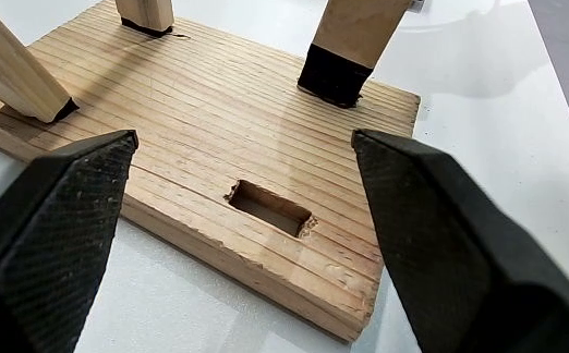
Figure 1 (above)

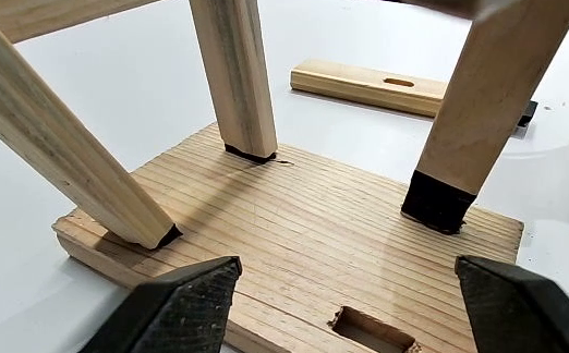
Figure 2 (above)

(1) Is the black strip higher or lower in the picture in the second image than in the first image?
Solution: Lower
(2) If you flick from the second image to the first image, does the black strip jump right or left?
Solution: Left
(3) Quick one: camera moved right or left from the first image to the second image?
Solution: Left
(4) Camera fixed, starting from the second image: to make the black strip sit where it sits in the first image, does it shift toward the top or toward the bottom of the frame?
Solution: Toward the top
